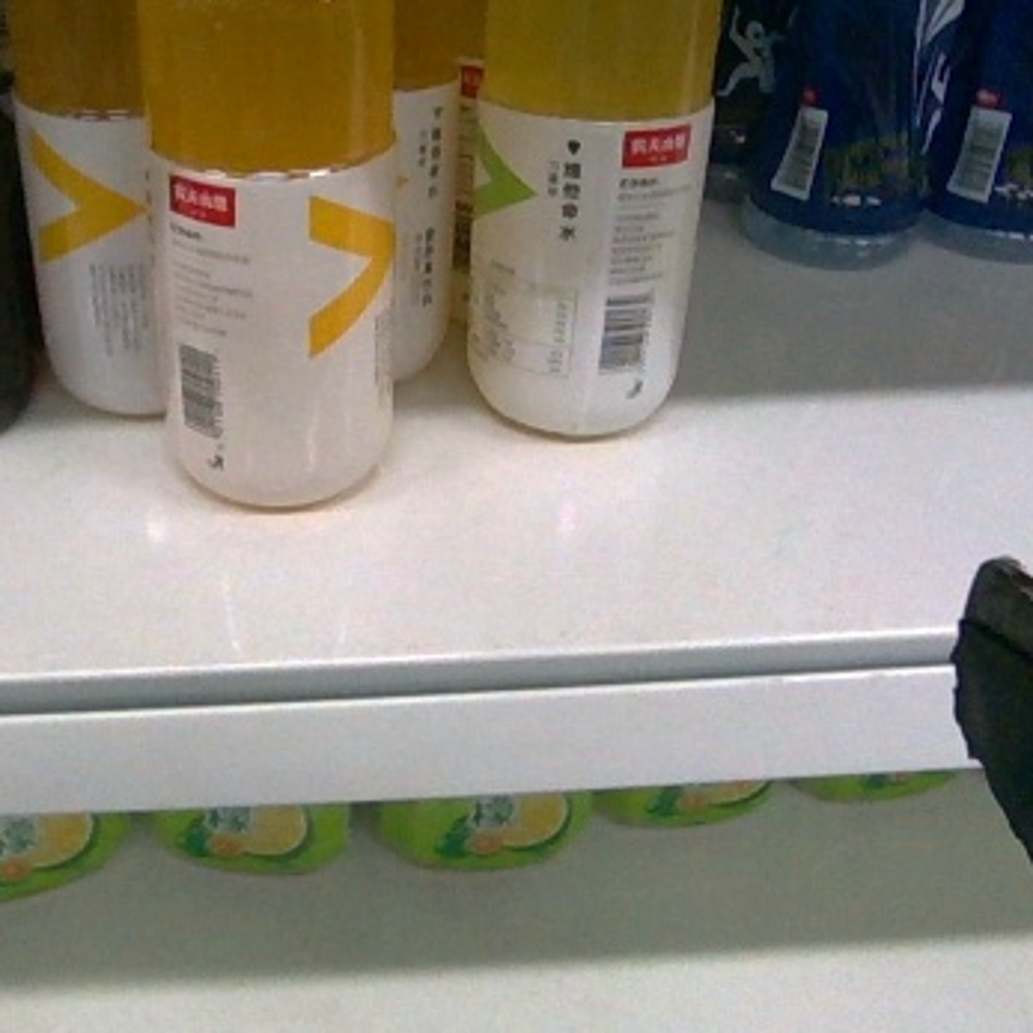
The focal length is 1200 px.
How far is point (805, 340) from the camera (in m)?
0.43
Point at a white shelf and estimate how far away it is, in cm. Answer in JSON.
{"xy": [564, 650], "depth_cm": 29.0}
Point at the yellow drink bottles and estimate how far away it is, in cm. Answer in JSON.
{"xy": [269, 147], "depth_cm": 28.0}
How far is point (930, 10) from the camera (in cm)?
42.9
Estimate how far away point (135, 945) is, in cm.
49.2
